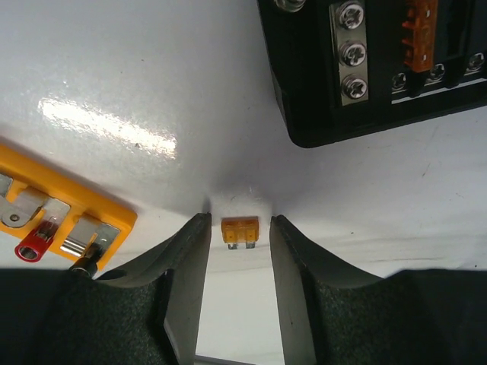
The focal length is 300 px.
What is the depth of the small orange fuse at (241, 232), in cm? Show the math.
Physical span ≈ 1.8 cm
Edge pixels: (222, 233), (258, 232)
Span in pixels = √((258 − 222)² + (233 − 232)²) = 36 px
Depth = focal length × physical span ÷ span in pixels = 300 × 1.8 ÷ 36 = 15.0 cm
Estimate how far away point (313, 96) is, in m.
0.092
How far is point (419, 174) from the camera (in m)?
0.142
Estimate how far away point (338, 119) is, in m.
0.095
